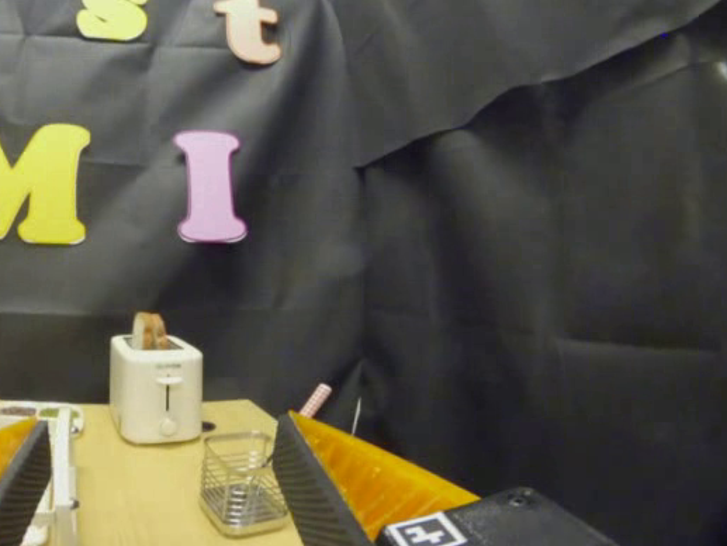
1. How far away from the viewer does the toaster near (156, 387) sit? Tell me briefly.
Close to 58.2 cm.
2. How far is the spot at (66, 120) from where the picture was taken? Tell me briefly.
Estimated at 81.4 cm.
3. Tell me the distance from the camera to the spot at (373, 162). Tell me briefly.
Roughly 118.2 cm.
4. Could you figure out which of the spot at (124, 255) and the spot at (121, 514) is farther away? Tell me briefly.
I'd go with the spot at (124, 255).
5. Which is closer to where the photo was taken from, the spot at (213, 346) or the spot at (475, 0)? Tell me briefly.
Looks like the spot at (475, 0).
6. Judge whether the spot at (314, 40) lies more than 200 cm away from the camera.
nope
7. Not the pixel distance, the real one: how far is the spot at (121, 514) from the spot at (314, 40)? Tell me briefly.
I get 141.9 cm.
